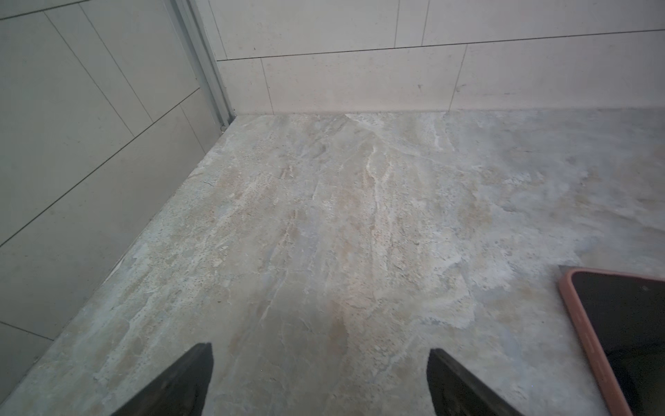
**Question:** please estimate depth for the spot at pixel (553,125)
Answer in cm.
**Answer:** 30 cm

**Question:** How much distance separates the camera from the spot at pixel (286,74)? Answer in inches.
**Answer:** 15 in

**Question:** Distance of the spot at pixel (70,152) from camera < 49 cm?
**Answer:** Yes

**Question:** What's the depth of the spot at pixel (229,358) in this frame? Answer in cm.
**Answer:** 17 cm

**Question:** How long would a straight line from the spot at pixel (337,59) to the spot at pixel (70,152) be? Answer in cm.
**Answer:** 36 cm

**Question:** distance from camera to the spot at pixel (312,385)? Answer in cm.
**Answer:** 15 cm

